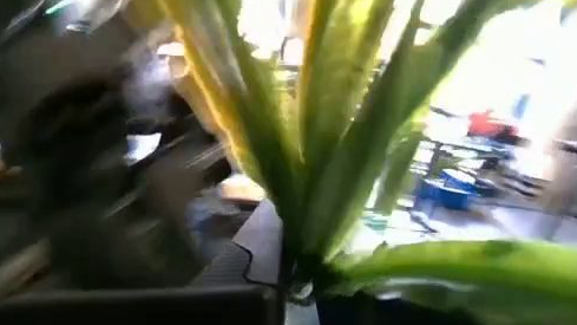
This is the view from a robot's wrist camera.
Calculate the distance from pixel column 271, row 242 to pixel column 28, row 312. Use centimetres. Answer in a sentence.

The segment joining pixel column 271, row 242 and pixel column 28, row 312 has a length of 4.6 centimetres.

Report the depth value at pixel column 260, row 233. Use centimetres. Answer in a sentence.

Along the camera's viewing axis, pixel column 260, row 233 is 7.9 centimetres out.

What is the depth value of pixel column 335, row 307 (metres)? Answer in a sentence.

Pixel column 335, row 307 is at a depth of 0.076 metres.

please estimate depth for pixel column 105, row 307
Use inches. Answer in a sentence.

Measured from the camera, pixel column 105, row 307 is 1.4 inches away.

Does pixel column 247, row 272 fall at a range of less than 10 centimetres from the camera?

Yes

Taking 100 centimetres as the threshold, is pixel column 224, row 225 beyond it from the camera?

No

